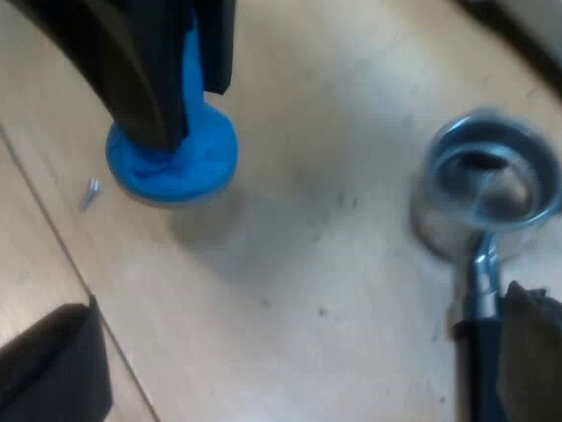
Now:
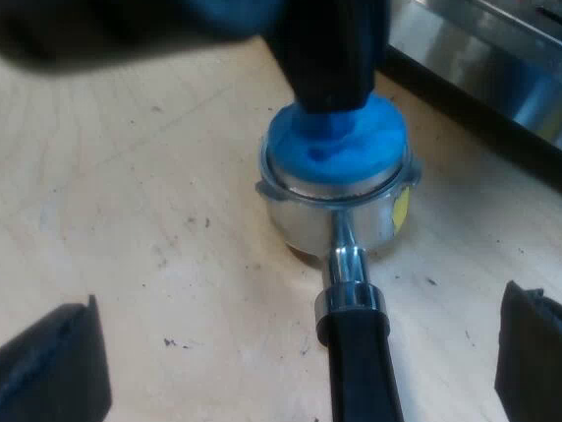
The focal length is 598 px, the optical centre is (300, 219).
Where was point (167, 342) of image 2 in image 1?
[321, 311]
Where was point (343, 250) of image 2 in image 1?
[481, 260]
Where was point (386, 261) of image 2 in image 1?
[508, 265]
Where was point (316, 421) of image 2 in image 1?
[441, 398]
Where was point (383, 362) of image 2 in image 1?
hidden
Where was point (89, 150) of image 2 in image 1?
[249, 111]
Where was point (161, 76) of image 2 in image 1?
[312, 39]
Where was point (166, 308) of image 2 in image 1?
[319, 280]
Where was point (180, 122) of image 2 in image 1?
[330, 94]
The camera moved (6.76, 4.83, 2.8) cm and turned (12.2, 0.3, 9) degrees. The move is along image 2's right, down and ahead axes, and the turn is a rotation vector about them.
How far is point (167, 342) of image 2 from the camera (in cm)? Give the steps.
Same point in image 1: (321, 311)
Lens distortion: small
With the camera's turn undone = (321, 311) rotated by (-12.2, -0.3, -9) degrees = (344, 443)
Disparity in x = 344 - 167 = 177 px
Pixels from centre = 344 - 300 = 44 px
Depth = (focal length * move right - pixels from centre * move ahead) / disparity = (598 * 6.76 - 44 * 2.8) / 177 = (4042.48 - 123.2) / 177 = 3919.28 / 177 = 22.1 cm
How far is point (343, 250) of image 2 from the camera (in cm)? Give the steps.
Same point in image 1: (481, 260)
Lens distortion: small
With the camera's turn undone = (481, 260) rotated by (-12.2, -0.3, -9) degrees = (498, 361)
Disparity in x = 498 - 343 = 155 px
Pixels from centre = 498 - 300 = 198 px
Depth = (focal length * move right - pixels from centre * move ahead) / disparity = (598 * 6.76 - 198 * 2.8) / 155 = (4042.48 - 554.4) / 155 = 3488.08 / 155 = 22.5 cm
